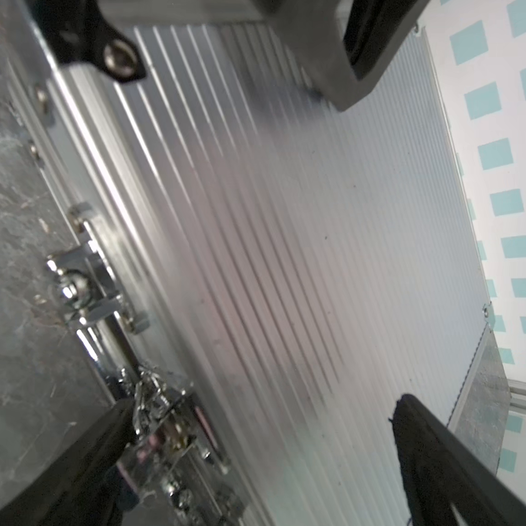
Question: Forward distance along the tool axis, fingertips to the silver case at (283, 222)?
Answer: 3.3 cm

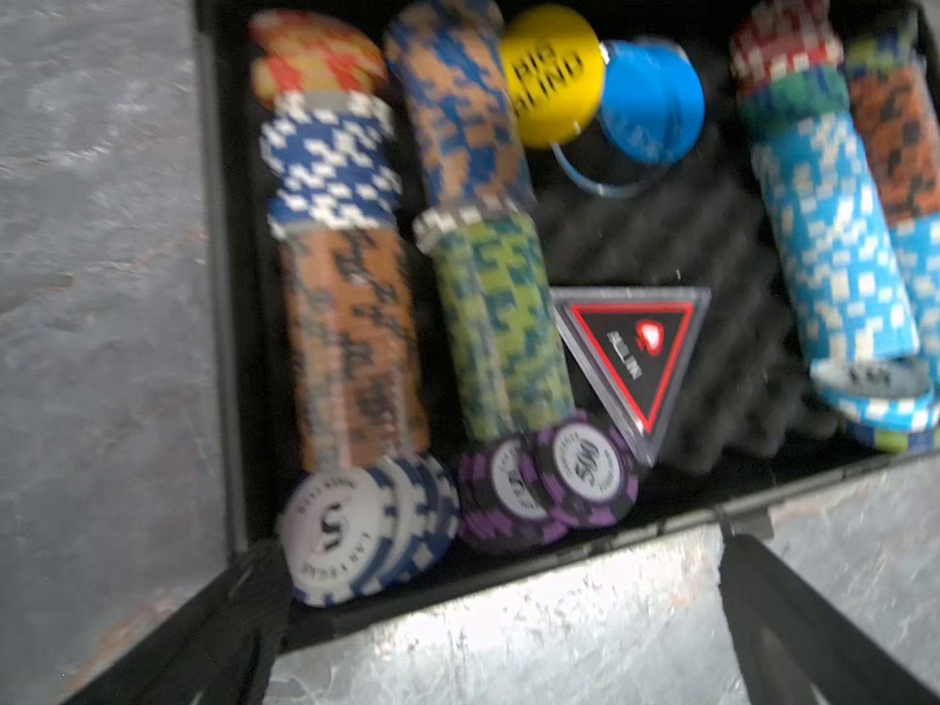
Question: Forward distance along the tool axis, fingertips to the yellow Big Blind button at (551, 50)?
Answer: 13.9 cm

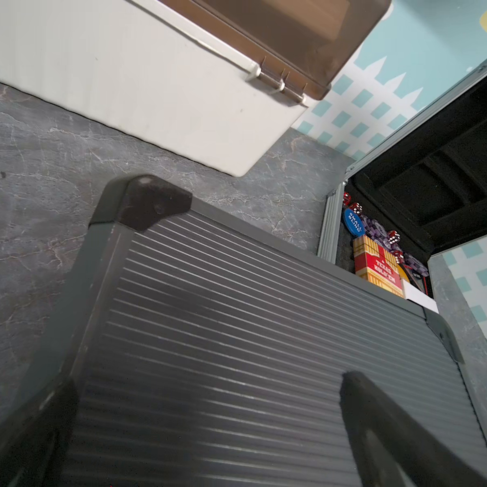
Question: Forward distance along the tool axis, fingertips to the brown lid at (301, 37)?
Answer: 20.6 cm

